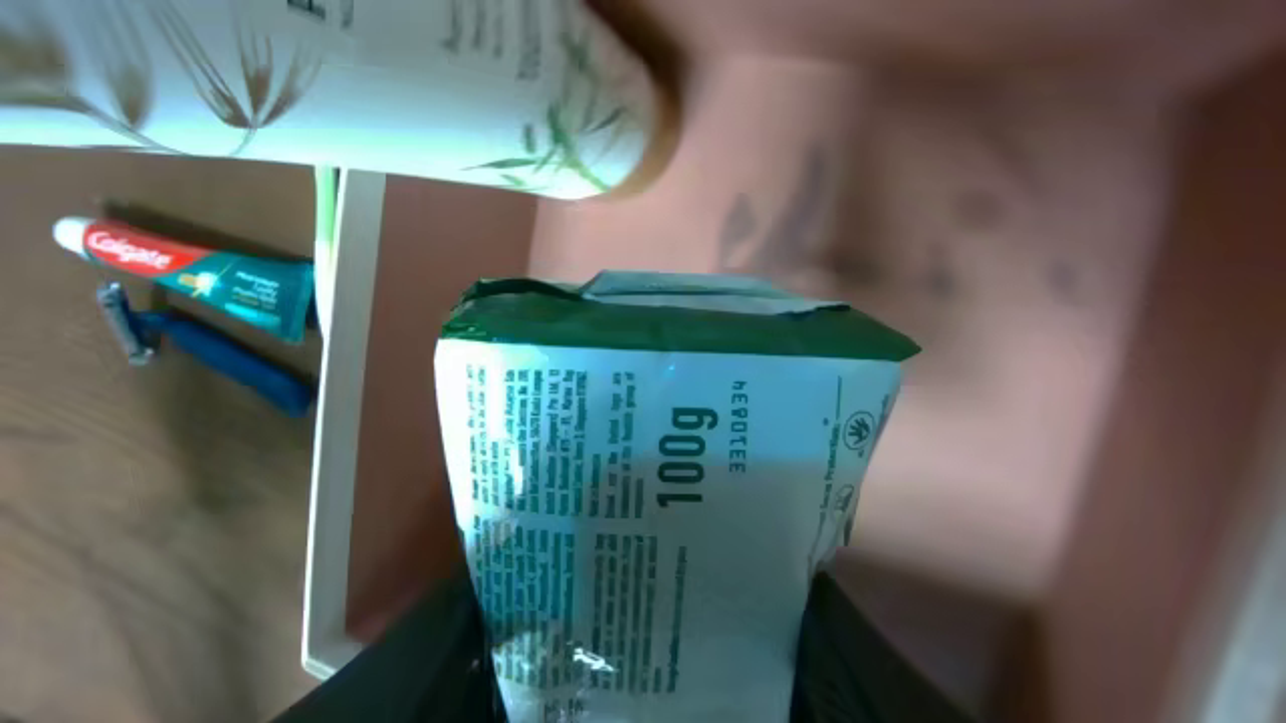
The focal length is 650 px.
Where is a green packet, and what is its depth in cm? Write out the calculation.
Position in the image: (668, 400)
Endpoints: (453, 498), (856, 498)
Size in the image = 856 − 453 = 403 px
Real size ≈ 4.3 cm
Depth = focal length × real size / size in the image = 650 × 4.3 / 403 = 6.9 cm
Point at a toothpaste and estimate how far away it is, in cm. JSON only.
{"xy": [256, 290], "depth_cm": 27.4}
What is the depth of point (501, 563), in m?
0.070
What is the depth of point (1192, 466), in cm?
13.4
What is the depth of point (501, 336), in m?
0.064
